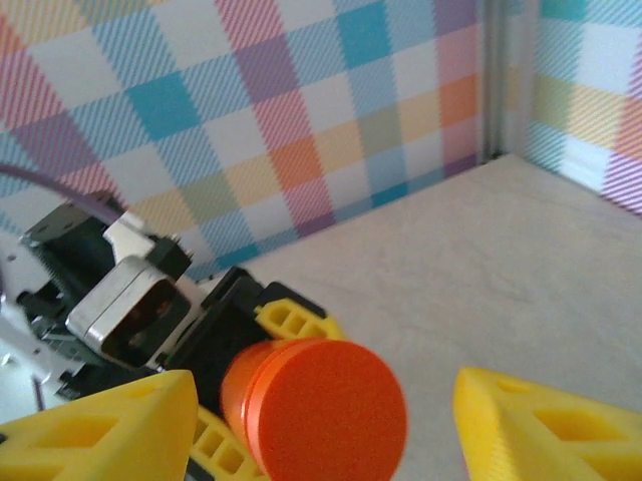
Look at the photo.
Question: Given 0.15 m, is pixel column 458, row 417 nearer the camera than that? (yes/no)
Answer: yes

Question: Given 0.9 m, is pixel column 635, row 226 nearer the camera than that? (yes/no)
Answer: yes

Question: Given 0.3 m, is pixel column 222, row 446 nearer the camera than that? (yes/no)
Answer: yes

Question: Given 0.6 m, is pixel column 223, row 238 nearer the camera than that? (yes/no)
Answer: no

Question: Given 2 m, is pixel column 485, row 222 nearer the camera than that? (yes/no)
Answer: yes

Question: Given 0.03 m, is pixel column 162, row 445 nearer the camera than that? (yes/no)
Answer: no

